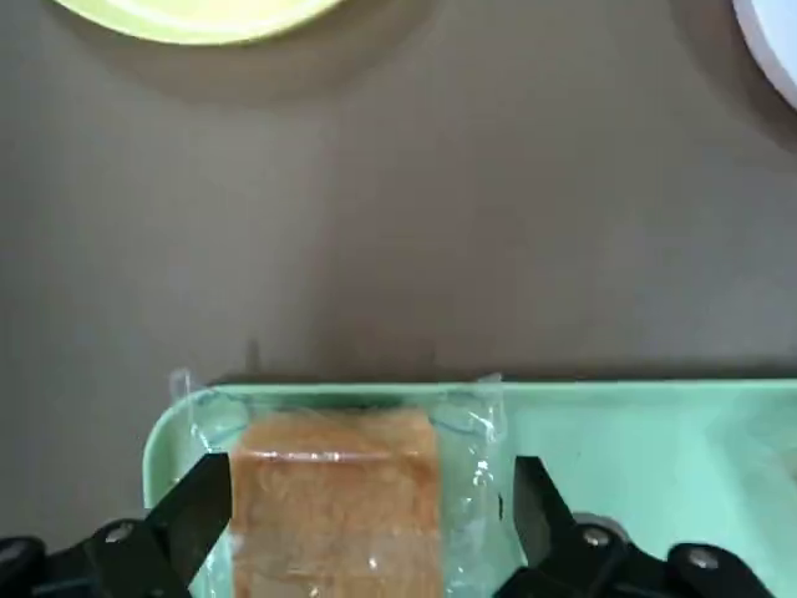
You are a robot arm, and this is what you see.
How much lateral travel brings the tool tip in line with the bread pack at (334,481) (mm)? Return JSON. Positive means left. -> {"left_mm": 14}
